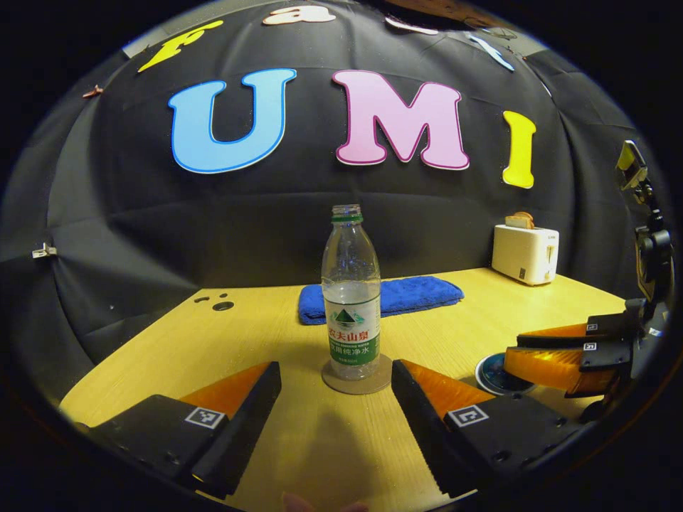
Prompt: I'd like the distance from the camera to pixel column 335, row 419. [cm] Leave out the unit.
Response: 17.3

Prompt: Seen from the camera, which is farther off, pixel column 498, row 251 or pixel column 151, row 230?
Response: pixel column 498, row 251

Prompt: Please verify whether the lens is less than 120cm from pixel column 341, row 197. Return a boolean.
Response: true

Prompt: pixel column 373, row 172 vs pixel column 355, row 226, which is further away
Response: pixel column 373, row 172

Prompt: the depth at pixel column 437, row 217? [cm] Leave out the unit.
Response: 54.5

